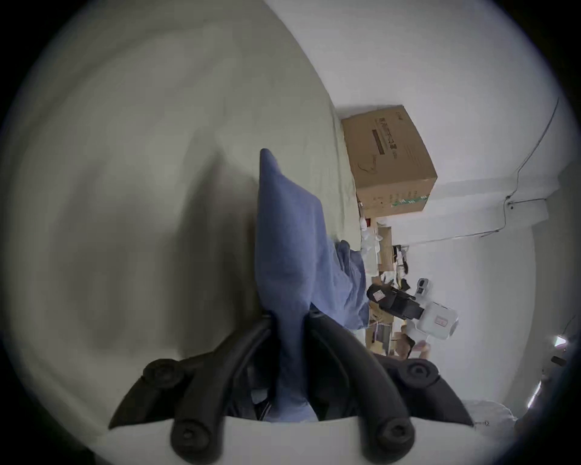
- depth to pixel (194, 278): 8.6 centimeters.
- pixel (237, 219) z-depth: 12.2 centimeters.
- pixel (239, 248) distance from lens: 12.1 centimeters.
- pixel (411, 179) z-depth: 74.8 centimeters.
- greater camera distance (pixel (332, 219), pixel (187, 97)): Pixel (332, 219).
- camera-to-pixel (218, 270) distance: 10.2 centimeters.
